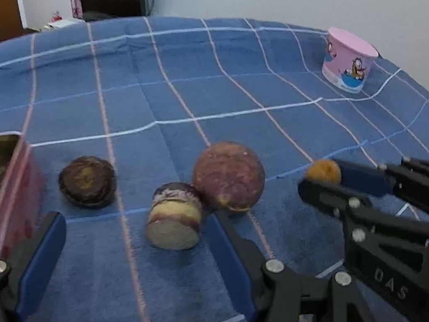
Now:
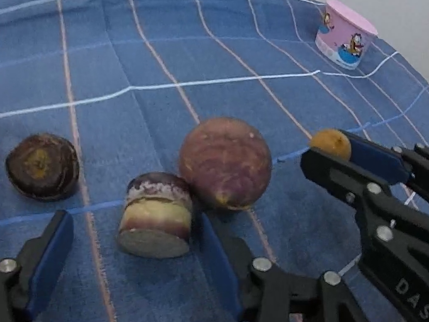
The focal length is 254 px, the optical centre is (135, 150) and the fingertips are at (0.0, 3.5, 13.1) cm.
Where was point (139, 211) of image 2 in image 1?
[161, 209]
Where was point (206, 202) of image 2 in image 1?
[212, 205]
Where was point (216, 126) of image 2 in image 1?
[219, 148]
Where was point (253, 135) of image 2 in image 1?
[246, 153]
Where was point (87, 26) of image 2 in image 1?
[118, 69]
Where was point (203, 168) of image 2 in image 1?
[209, 178]
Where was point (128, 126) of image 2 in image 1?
[155, 152]
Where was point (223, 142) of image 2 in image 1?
[223, 159]
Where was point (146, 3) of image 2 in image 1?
[168, 47]
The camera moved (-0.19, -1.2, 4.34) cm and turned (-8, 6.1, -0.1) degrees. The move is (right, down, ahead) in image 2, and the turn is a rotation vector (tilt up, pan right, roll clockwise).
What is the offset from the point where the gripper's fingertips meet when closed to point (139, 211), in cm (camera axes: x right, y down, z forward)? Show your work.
In image 1: (161, 209)
Lens distortion: small
Corrected for the turn = (161, 209) rotated by (8, -6.1, 0.1) degrees = (133, 172)
Parallax in y = 172 - 211 = -39 px
Pixels from centre = 172 - 150 = 22 px
Depth = (focal length * move down - pixels from centre * move ahead) / parallax = (254 * (-1.2) - 22 * 4.34) / (-39) = (-304.8 - 95.48) / (-39) = -400.28 / (-39) = 10.3 cm
Right of the camera = (x - centre x) * depth / focal length = (139 - 135) * 10.3 / 254 = 0.2 cm
Down from the camera = (y - centre y) * depth / focal length = (211 - 150) * 10.3 / 254 = 2.5 cm
Offset = (right, down, depth) - fingertips = (0.2, 2.5, 10.3) - (0.0, 3.5, 13.1) = (0.2, -1.0, -2.8) cm
Would closing now pinch that exact spot? maybe
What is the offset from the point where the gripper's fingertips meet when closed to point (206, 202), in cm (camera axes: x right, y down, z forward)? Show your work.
In image 1: (212, 205)
Lens distortion: small
Corrected for the turn = (212, 205) rotated by (8, -6.1, 0.1) degrees = (182, 168)
Parallax in y = 168 - 202 = -34 px
Pixels from centre = 168 - 150 = 18 px
Depth = (focal length * move down - pixels from centre * move ahead) / parallax = (254 * (-1.2) - 18 * 4.34) / (-34) = (-304.8 - 78.12) / (-34) = -382.92 / (-34) = 11.3 cm
Right of the camera ~ 3.3 cm
Down from the camera ~ 2.4 cm
Offset = (right, down, depth) - fingertips = (3.3, 2.4, 11.3) - (0.0, 3.5, 13.1) = (3.3, -1.1, -1.8) cm
Would closing now pinch that exact spot? maybe
